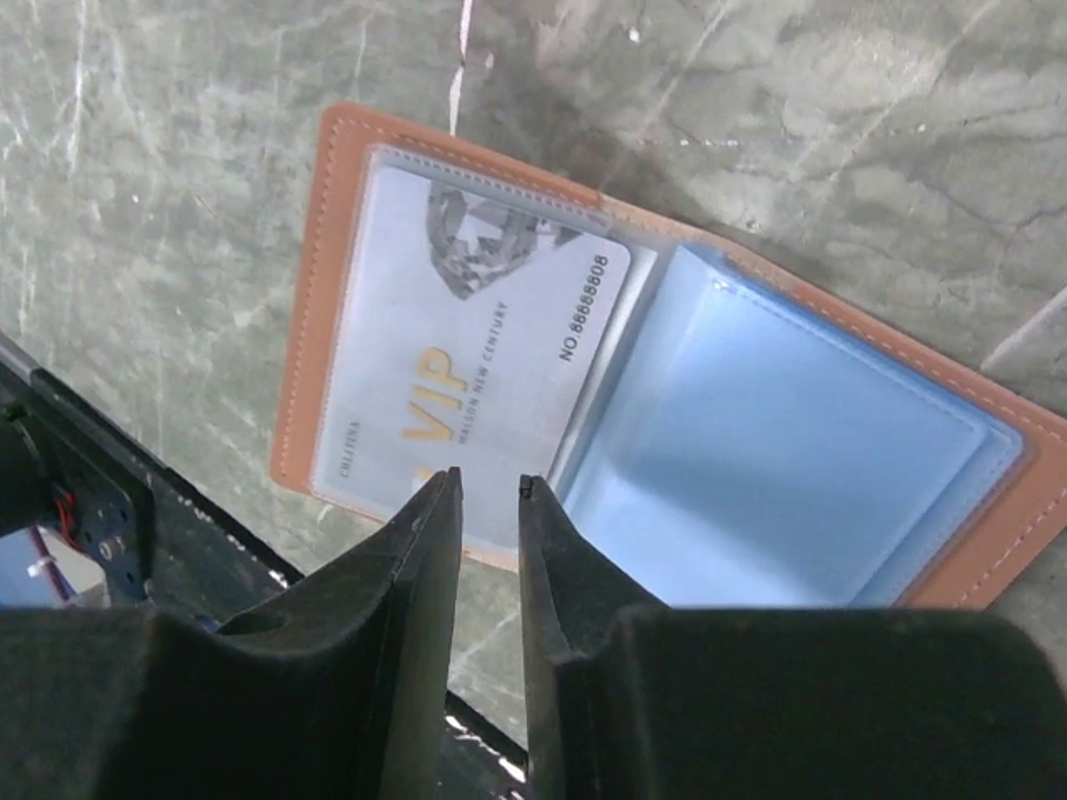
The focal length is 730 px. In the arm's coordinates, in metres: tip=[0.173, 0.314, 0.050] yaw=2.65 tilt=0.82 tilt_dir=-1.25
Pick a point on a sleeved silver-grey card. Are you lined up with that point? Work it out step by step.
Sleeved silver-grey card: pixel (462, 357)
Spot straight below the gripper: (554, 449)
Gap right in the image ≈ -0.018 m
Gap up in the image ≈ 0.022 m
Image right, in the arm's axes = (cos(yaw), sin(yaw)) = (cos(2.65), sin(2.65)) = (-0.882, 0.472)
Image up, in the arm's axes = (-sin(yaw), cos(yaw)) = (-0.472, -0.882)
Move = gap right × image right + gap up × image up = -0.018 × (-0.882, 0.472) + 0.022 × (-0.472, -0.882) = (0.005, -0.028) m
Target = tip + move = (0.173, 0.314) + (0.005, -0.028) = (0.178, 0.286) m
Length of the move = √(0.005² + (-0.028)²) = 0.028 m
Lined up (within 0.02 m)? 0.028 ≥ 0.02, so no
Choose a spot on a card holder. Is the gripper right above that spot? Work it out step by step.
Card holder: pixel (327, 284)
Spot straight below the gripper: (554, 449)
Gap right in the image ≈ -0.046 m
Gap up in the image ≈ 0.037 m
Image right, in the arm's axes = (cos(yaw), sin(yaw)) = (cos(2.65), sin(2.65)) = (-0.882, 0.472)
Image up, in the arm's axes = (-sin(yaw), cos(yaw)) = (-0.472, -0.882)
Move = gap right × image right + gap up × image up = -0.046 × (-0.882, 0.472) + 0.037 × (-0.472, -0.882) = (0.023, -0.054) m
Target = tip + move = (0.173, 0.314) + (0.023, -0.054) = (0.196, 0.260) m
Length of the move = √(0.023² + (-0.054)²) = 0.059 m
Lined up (within 0.02 m)? 0.059 ≥ 0.02, so no
